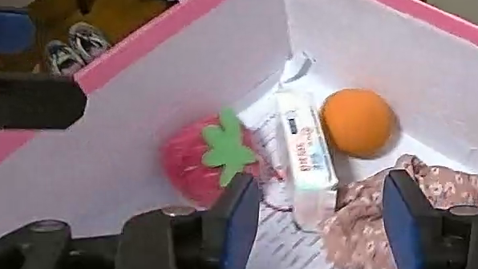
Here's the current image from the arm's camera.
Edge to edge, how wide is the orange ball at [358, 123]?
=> 4.9 centimetres
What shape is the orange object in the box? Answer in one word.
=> Round
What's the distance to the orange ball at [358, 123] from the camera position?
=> 35.7 centimetres
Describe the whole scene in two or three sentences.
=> A gripper is reaching over a white box with a pink rim. Inside are a red strawberry-shaped item with green leaves, a white pack with red markings, an orange ball-like object and a floral cloth. A pair of shoes can be seen outside the box at the upper left.
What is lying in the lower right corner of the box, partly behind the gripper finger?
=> A floral patterned cloth
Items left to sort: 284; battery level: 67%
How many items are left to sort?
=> 284 items
